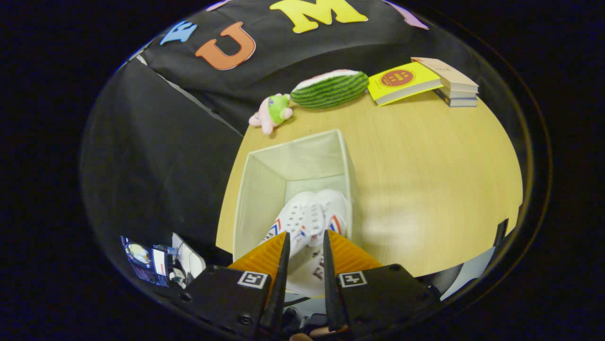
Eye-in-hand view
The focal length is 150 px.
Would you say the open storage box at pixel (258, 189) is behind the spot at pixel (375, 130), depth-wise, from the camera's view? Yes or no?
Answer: no
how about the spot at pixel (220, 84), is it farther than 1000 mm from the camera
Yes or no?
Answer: no
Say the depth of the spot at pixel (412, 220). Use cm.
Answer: The spot at pixel (412, 220) sits about 25.0 cm away.
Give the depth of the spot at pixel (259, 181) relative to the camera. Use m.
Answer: I'd estimate 0.333 m.
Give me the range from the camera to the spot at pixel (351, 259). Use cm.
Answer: 9.1 cm.
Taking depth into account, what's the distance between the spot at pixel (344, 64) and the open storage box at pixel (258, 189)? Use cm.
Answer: Just about 69.2 cm.
